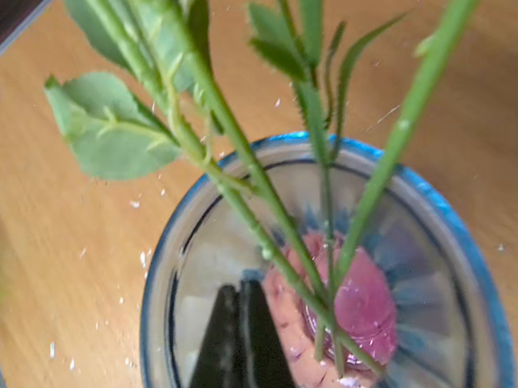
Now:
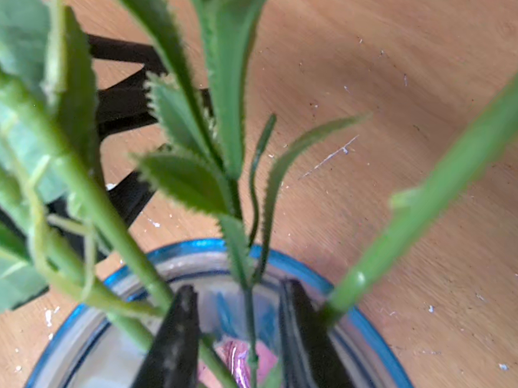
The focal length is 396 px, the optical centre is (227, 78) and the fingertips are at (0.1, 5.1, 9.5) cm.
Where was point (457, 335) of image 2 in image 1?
out of view
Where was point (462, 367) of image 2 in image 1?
out of view
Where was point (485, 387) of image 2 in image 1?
out of view
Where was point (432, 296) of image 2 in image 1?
[502, 236]
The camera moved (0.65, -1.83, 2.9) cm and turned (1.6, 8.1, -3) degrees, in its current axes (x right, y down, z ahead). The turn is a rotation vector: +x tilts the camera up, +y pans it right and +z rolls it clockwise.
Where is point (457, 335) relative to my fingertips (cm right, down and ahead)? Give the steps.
In image 1: out of view, so can't triangulate
Depth by eye ≈ 26.0 cm
Right of the camera ≈ 15.1 cm
Down from the camera ≈ 15.8 cm
From the fingertips = (right, down, depth) - fingertips = (15.1, 15.8, 26.0) - (0.1, 5.1, 9.5) = (15.0, 10.7, 16.5) cm
Between the fingers? no
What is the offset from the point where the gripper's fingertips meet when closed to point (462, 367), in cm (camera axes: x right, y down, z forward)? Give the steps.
In image 1: out of view, so can't triangulate
Depth by eye ≈ 25.2 cm
Right of the camera ≈ 15.0 cm
Down from the camera ≈ 17.2 cm
From the fingertips = (right, down, depth) - fingertips = (15.0, 17.2, 25.2) - (0.1, 5.1, 9.5) = (14.9, 12.1, 15.7) cm
Between the fingers? no
